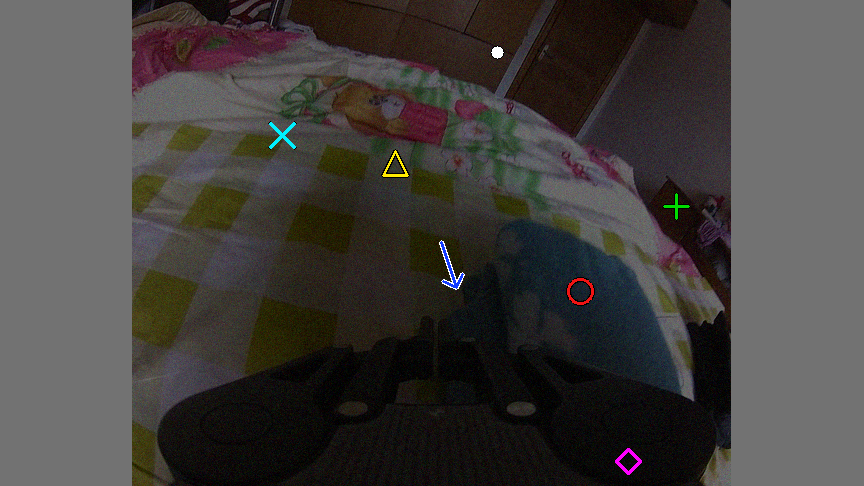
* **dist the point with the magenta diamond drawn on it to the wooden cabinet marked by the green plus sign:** 66.5 inches
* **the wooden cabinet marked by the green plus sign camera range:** 43.7 inches
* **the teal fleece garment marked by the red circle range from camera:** 7.0 inches
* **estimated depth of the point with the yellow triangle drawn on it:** 13.3 inches
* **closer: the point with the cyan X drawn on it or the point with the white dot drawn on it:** The point with the cyan X drawn on it
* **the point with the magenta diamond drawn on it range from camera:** 1.3 inches
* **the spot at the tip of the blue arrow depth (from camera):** 9.8 inches
